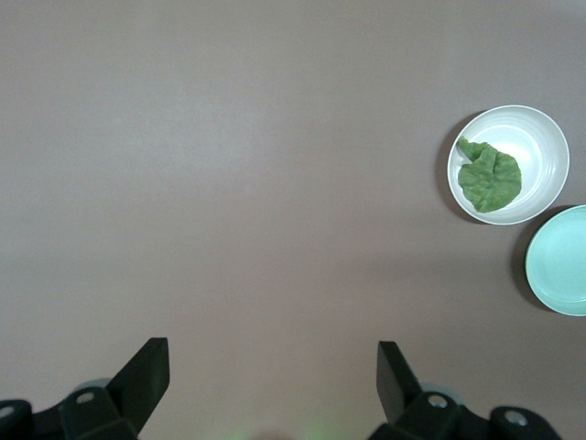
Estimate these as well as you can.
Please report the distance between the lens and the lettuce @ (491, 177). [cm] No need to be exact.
I'd say 60 cm.
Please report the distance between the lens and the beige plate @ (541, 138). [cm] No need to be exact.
I'd say 59 cm.
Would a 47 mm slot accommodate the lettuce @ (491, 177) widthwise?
No.
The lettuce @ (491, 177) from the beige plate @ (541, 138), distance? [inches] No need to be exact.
~4 in
